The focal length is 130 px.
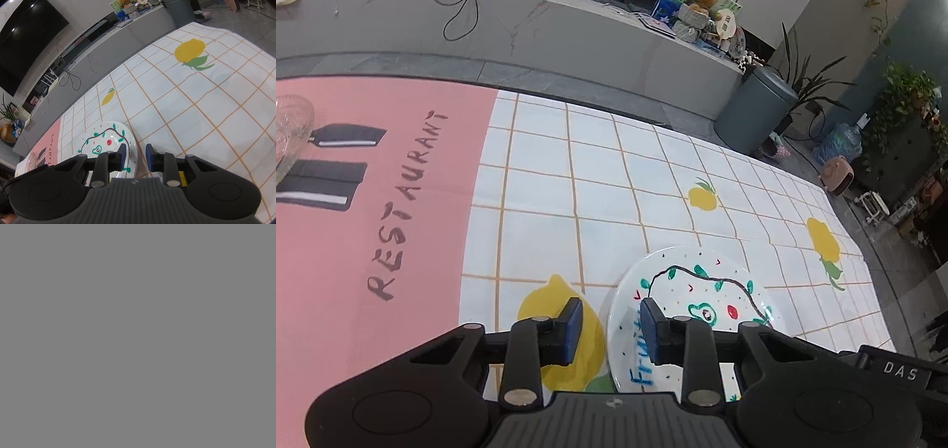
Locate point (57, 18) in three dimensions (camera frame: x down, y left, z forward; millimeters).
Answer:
(-992, 798, 842)

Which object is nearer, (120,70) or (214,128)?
(214,128)

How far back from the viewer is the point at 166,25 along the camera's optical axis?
111.0cm

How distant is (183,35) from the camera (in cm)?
28.0

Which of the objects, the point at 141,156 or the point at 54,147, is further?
the point at 54,147

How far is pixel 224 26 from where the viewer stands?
78.8 cm

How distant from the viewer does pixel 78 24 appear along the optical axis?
1.050m

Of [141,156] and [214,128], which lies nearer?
[214,128]

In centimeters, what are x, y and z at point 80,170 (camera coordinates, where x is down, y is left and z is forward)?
(3.3, 3.3, 6.8)

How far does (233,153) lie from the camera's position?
0.111 metres

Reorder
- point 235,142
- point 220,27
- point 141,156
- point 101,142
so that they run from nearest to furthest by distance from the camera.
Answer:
1. point 235,142
2. point 141,156
3. point 101,142
4. point 220,27

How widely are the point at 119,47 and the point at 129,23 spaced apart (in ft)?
0.884

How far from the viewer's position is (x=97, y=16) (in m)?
1.060

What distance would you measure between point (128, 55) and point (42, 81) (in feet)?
3.621

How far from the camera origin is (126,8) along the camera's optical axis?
1.000 metres

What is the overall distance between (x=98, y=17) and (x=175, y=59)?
1.374 meters

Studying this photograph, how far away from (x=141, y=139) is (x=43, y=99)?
1.566m

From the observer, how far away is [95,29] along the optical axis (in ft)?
3.992

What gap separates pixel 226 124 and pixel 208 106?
0.120 ft

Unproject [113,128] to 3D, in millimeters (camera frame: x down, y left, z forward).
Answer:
(20, 37, 215)

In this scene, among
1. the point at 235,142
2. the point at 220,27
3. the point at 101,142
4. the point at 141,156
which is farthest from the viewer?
the point at 220,27

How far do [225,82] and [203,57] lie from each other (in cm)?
7.8

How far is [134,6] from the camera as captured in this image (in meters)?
0.984
